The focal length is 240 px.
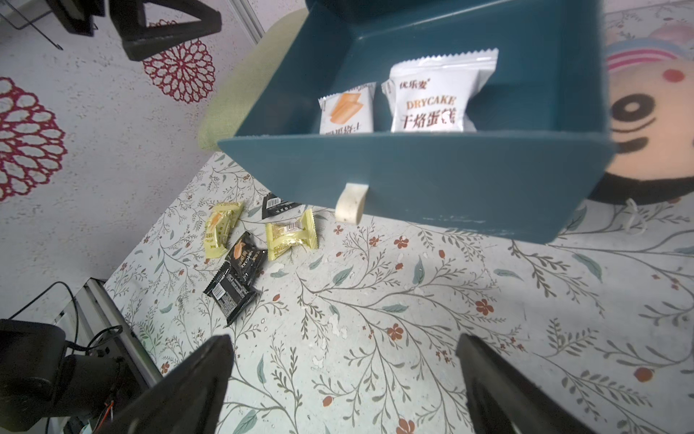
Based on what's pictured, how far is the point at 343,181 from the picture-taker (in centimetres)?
13.7

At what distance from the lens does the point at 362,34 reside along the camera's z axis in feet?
0.850

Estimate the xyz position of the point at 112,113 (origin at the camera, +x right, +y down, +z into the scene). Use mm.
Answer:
(-511, -203, 533)

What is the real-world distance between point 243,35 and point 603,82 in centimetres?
88.9

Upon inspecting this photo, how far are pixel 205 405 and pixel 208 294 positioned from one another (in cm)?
33.4

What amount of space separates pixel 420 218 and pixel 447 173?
46 mm

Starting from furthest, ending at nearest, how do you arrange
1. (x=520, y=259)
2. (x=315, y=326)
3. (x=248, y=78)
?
1. (x=248, y=78)
2. (x=315, y=326)
3. (x=520, y=259)

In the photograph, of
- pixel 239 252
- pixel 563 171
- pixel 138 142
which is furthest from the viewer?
pixel 138 142

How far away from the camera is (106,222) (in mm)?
559

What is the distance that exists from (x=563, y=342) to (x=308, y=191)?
0.235 metres

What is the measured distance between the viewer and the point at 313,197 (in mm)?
176

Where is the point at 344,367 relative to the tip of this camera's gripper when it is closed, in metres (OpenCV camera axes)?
(0.000, 0.099, 0.156)

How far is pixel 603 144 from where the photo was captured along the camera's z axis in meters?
0.063

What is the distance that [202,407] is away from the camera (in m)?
0.081

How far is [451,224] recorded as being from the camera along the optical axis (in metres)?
0.131

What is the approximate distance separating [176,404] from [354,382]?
0.211 meters

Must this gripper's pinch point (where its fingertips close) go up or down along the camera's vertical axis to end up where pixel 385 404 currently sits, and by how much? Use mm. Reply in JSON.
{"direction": "down", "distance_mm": 113}

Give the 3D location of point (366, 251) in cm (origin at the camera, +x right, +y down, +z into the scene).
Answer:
(2.9, 4.7, 31.3)

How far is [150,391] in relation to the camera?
2.61 inches

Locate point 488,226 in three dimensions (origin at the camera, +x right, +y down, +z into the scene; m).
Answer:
(0.071, 0.006, 0.119)

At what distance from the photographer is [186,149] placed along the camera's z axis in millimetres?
665

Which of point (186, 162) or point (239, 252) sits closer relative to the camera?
point (239, 252)

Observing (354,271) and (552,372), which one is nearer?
(552,372)

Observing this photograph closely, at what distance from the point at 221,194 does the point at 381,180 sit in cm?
49.3

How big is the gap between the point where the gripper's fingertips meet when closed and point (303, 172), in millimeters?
94

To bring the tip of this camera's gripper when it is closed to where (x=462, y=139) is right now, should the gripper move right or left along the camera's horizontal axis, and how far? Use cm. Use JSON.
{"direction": "right", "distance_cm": 3.9}

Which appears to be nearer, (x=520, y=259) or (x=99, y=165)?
(x=520, y=259)
